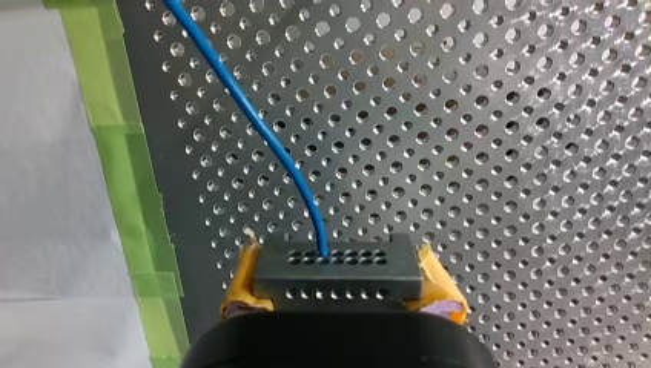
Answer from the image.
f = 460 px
Q: Camera distance of the surface at column 559, row 166?
A: ~32.9 cm
Q: Report the depth value at the perforated worktop @ column 498, row 154.
A: ~32.8 cm
Q: the camera and the surface at column 616, row 144 less than 15 cm apart?
A: No
Q: In this photo, does the surface at column 33, row 184 lie less than 50 cm from the point the shot was taken from?
A: Yes
Q: At what distance from the camera does the surface at column 238, row 23 appear?
A: ~30.6 cm
